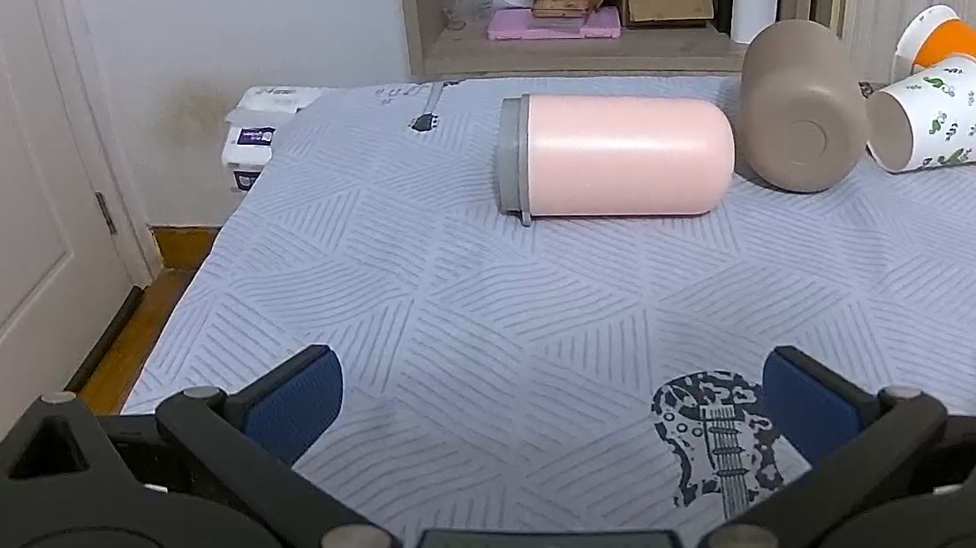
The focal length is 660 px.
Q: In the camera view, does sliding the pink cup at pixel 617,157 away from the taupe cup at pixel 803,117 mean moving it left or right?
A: Left
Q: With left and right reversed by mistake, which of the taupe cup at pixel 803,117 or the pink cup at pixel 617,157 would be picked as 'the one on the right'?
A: The pink cup
